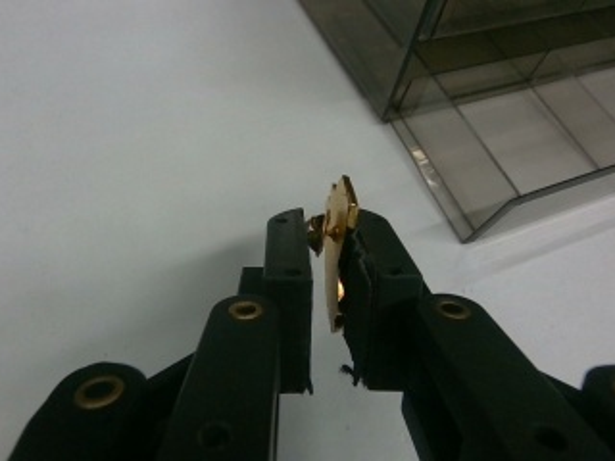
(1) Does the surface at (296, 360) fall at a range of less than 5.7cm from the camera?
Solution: no
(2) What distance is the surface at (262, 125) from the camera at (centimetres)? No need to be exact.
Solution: It's about 18cm away.
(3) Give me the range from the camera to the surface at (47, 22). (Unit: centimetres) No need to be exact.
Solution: It's roughly 19cm from the lens.
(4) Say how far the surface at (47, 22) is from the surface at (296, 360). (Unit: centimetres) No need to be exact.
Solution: That's roughly 21cm.
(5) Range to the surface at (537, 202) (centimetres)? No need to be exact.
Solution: Depth: 14cm.
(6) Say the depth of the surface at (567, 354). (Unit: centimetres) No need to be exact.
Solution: Approximately 14cm.
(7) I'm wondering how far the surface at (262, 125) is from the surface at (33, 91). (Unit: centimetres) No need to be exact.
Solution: Straight line: 10cm.
